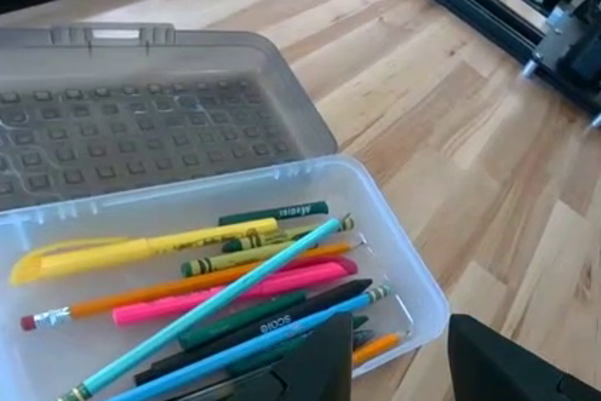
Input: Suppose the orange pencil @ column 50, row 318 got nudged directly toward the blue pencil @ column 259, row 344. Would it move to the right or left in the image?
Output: right
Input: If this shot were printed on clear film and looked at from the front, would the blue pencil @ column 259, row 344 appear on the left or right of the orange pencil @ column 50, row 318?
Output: right
